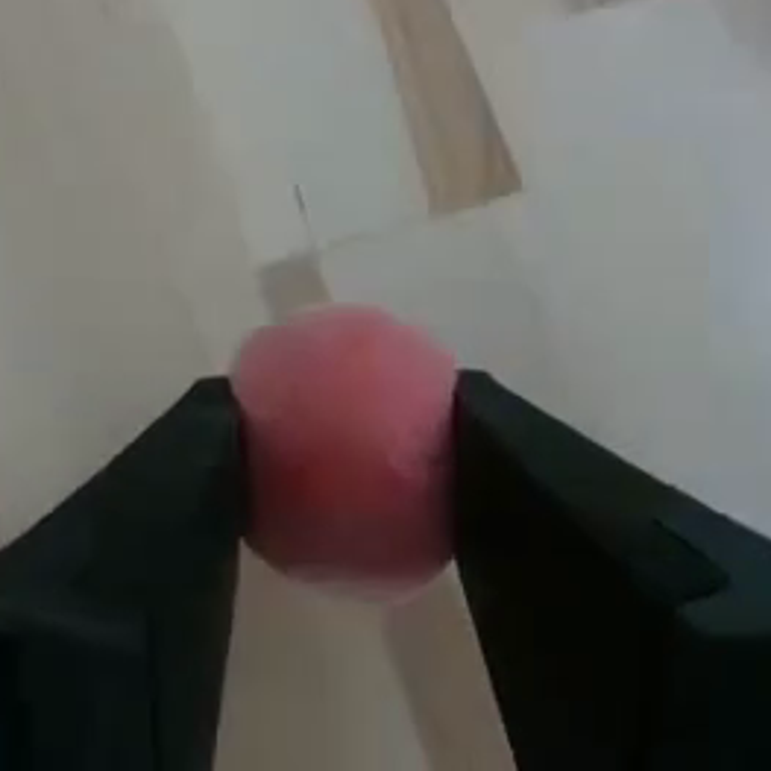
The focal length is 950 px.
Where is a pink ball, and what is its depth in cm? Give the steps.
Location: (341, 373)
Edge pixels: (337, 580), (346, 305)
Size in the image = sqrt((346 - 337)^2 + (580 - 305)^2) = 275 px
Physical size ≈ 2.9 cm
Distance from the camera = focal length * physical size / size in the image = 950 * 2.9 / 275 = 10.0 cm
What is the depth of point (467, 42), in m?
0.150
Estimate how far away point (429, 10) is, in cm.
15.1
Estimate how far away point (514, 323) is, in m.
0.137
